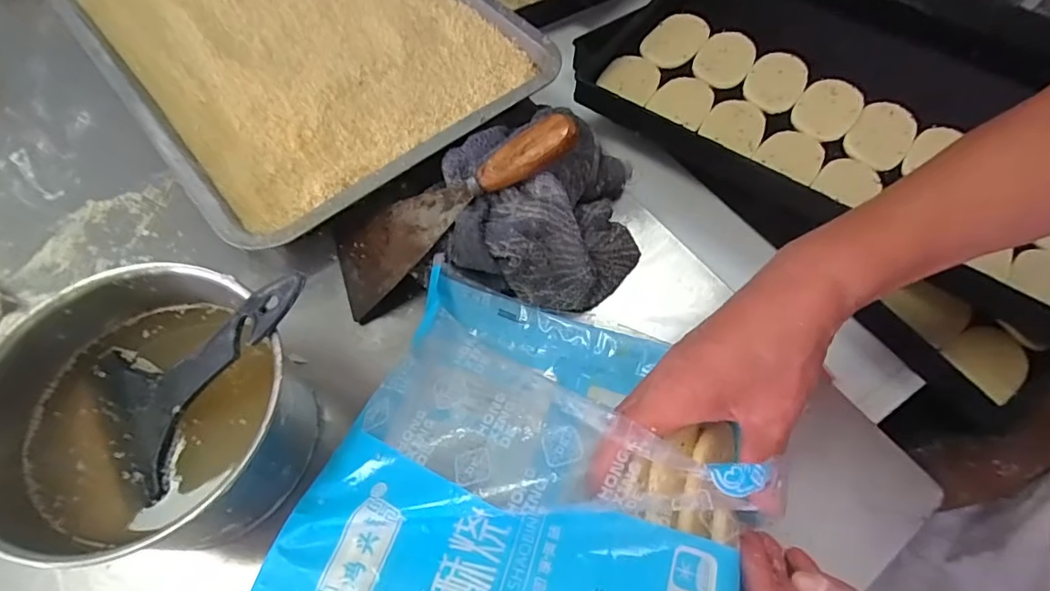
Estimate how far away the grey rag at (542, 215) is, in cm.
42.2
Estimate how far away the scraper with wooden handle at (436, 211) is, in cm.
40.5
